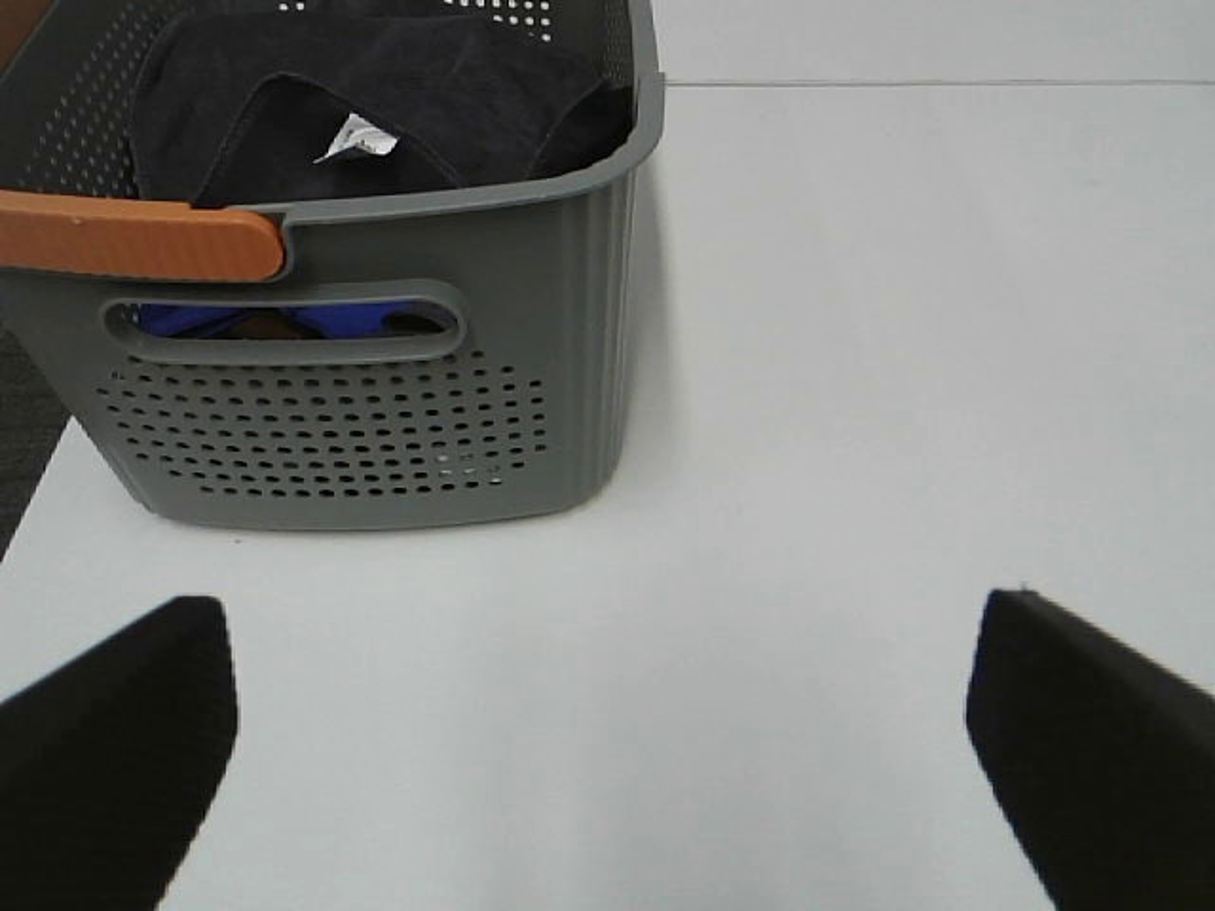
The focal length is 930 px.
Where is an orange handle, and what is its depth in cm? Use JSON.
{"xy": [128, 238], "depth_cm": 26.6}
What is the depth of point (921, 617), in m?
0.397
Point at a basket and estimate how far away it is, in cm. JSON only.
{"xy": [483, 418], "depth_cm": 36.1}
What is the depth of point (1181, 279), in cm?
54.7
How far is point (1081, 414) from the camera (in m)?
0.476
